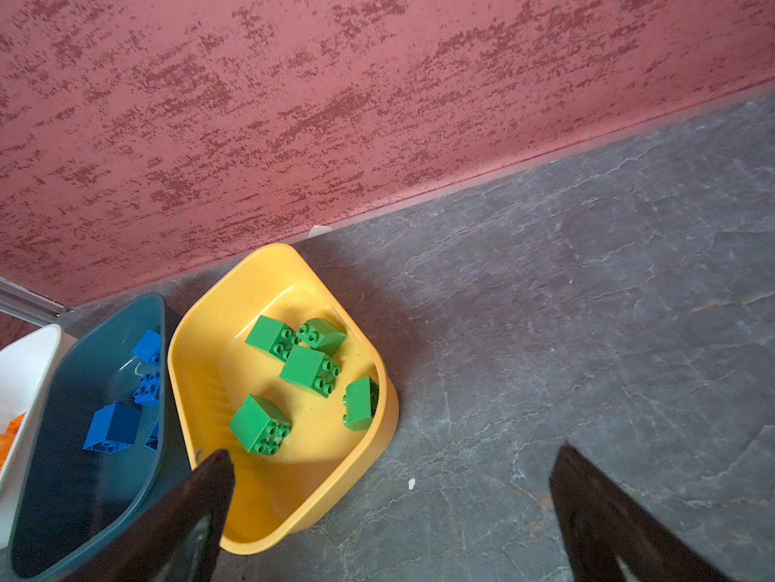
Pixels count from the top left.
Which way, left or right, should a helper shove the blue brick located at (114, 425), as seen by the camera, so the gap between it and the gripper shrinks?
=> right
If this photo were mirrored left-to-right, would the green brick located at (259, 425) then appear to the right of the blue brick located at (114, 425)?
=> no
